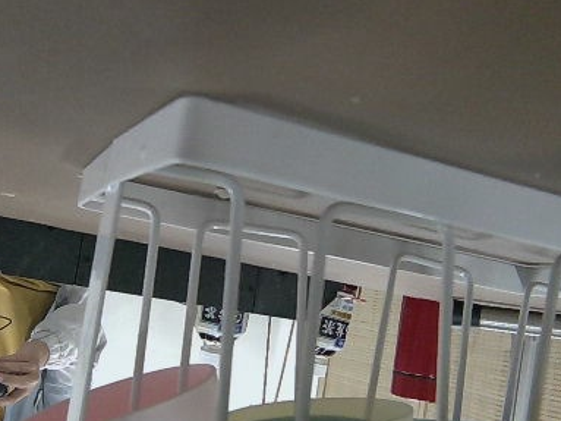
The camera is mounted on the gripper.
1. Checking: how far is the spot at pixel (328, 24) from my camera right now in millimetres?
about 99 mm
2. What distance separates the spot at pixel (281, 189) from the camera in millimetres?
about 237 mm
3. The spot at pixel (188, 216) and the spot at pixel (240, 235): which one is nearer to the camera?
the spot at pixel (240, 235)
4. What distance separates the spot at pixel (421, 138) from the camera in millimetres?
about 149 mm
5. Depth reading at the spot at pixel (235, 141) in millimetres?
about 142 mm
